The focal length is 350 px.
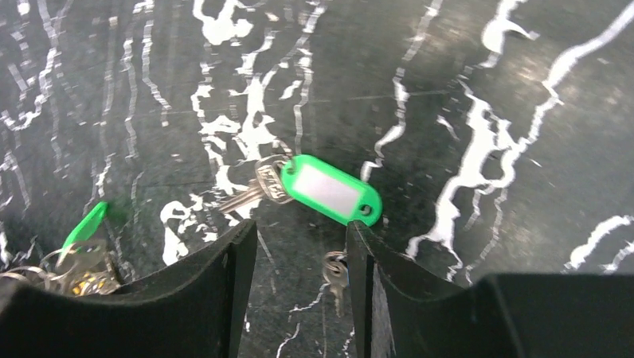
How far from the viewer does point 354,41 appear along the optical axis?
0.466 ft

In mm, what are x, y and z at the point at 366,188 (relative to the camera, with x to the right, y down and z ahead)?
(22, 4, 155)

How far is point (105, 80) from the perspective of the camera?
19.5 cm

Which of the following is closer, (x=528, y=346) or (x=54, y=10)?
(x=528, y=346)

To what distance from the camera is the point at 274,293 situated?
194mm

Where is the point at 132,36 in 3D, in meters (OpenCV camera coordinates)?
(-0.096, -0.075, 0.181)

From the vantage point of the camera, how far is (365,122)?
150mm

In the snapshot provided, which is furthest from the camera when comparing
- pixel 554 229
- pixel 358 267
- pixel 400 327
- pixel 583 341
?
pixel 554 229

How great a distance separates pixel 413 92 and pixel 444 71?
0.014m

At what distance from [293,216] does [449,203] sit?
7.5 cm

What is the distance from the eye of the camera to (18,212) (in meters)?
0.263

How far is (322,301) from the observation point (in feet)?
0.604

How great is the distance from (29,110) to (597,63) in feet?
0.997

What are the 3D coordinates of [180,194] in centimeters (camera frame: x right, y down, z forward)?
(-7.9, 0.9, 19.9)

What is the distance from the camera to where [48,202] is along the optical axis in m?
0.246

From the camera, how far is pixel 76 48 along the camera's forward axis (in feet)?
0.644

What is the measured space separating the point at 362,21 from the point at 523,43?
0.059 m

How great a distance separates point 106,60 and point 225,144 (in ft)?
0.281

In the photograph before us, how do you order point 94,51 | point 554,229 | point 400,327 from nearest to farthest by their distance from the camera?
point 400,327 < point 554,229 < point 94,51

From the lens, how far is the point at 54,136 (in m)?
0.224

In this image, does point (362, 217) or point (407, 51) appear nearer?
point (407, 51)

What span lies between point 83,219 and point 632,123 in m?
0.299
